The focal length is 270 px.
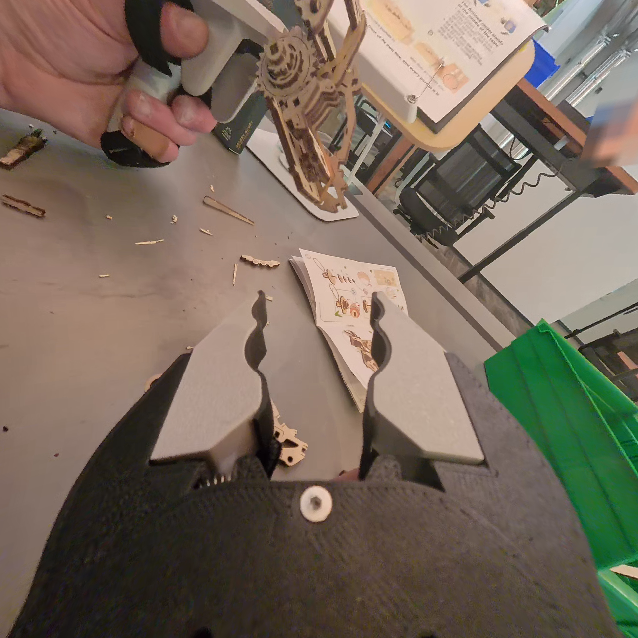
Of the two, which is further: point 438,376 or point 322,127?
point 322,127

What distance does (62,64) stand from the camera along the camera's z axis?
0.171m

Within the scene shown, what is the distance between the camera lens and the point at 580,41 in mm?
2834

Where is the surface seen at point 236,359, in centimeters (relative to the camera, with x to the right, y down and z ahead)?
(-2.7, 1.3, 8.7)

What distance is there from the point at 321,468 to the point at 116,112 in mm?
294

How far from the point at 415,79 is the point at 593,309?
5242mm

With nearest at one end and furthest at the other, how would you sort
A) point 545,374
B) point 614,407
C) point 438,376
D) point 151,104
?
point 438,376, point 151,104, point 545,374, point 614,407

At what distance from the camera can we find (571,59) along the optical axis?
9.629 feet

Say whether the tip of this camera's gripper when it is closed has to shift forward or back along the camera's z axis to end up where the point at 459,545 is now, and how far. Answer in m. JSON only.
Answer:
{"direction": "back", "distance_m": 0.108}

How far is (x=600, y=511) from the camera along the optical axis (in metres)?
0.200

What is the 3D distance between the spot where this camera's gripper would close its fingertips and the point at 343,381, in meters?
0.107

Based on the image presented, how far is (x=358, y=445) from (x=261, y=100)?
0.405 m

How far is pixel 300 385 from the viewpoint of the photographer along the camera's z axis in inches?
7.98

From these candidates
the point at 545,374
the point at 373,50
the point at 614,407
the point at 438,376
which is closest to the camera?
the point at 438,376

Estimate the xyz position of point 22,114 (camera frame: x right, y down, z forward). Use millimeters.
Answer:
(-225, -156, 204)

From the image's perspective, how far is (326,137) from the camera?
0.476 meters

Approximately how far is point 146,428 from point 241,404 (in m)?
0.023

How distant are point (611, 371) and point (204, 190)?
3533mm

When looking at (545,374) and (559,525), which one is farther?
(545,374)

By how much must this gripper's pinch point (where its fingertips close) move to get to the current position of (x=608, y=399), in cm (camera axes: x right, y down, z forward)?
(43.3, 13.6, 24.9)

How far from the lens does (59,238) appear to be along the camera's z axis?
6.50 inches

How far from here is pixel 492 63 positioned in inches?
14.04

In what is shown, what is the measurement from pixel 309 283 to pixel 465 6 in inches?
17.49

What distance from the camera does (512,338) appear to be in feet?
2.046

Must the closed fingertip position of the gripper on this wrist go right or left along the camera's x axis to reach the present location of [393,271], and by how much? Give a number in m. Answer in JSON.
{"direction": "right", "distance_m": 0.103}

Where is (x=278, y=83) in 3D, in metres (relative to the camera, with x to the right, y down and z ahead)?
(-0.020, -0.120, 0.137)

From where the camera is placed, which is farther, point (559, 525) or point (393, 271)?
point (393, 271)
